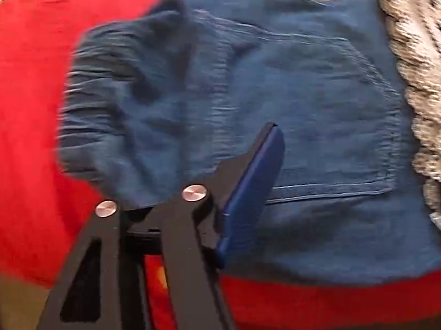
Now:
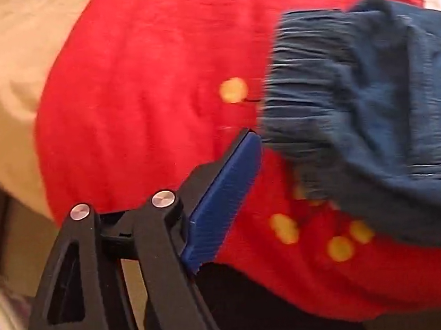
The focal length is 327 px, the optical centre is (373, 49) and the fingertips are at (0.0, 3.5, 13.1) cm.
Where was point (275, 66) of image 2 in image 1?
[68, 92]
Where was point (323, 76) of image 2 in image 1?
[101, 97]
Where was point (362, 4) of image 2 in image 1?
[158, 6]
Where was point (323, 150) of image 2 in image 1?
[103, 178]
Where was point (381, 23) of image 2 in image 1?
[172, 24]
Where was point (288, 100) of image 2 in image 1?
[74, 127]
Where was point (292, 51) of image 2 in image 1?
[81, 74]
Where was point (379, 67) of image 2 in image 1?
[172, 76]
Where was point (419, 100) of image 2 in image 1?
[199, 113]
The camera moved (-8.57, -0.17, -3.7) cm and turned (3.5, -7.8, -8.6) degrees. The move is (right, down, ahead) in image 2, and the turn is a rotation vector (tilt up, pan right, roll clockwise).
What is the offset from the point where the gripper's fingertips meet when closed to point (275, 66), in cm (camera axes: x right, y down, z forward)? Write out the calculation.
Same point in image 1: (68, 92)
Lens distortion: too large to triangulate
Depth ≈ 16.1 cm
Right of the camera ≈ -5.0 cm
Down from the camera ≈ 0.9 cm
Offset = (right, down, depth) − fingertips = (-5.0, 0.9, 16.1) − (0.0, 3.5, 13.1) = (-5.0, -2.6, 3.0) cm
Would closing now pinch that exact spot? no
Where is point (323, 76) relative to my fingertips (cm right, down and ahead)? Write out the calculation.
Same point in image 1: (101, 97)
Lens distortion: too large to triangulate
Depth ≈ 16.1 cm
Right of the camera = (x − centre x) × depth / focal length = (323 − 373) × 16.1 / 327 = -2.5 cm
Down from the camera = (y − centre y) × depth / focal length = (76 − 49) × 16.1 / 327 = 1.3 cm
Offset = (right, down, depth) − fingertips = (-2.5, 1.3, 16.1) − (0.0, 3.5, 13.1) = (-2.5, -2.2, 3.0) cm
Would closing now pinch that exact spot? no
